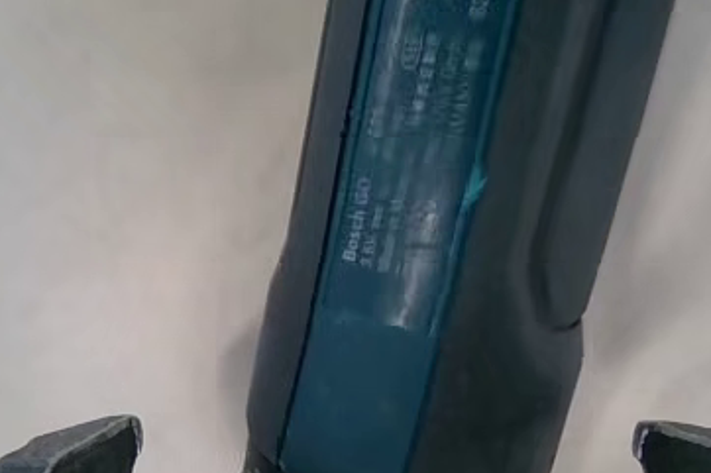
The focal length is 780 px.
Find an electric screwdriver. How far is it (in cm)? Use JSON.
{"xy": [495, 18], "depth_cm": 7.1}
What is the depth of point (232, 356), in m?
0.124
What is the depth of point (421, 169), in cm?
7.6
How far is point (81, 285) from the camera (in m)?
0.126
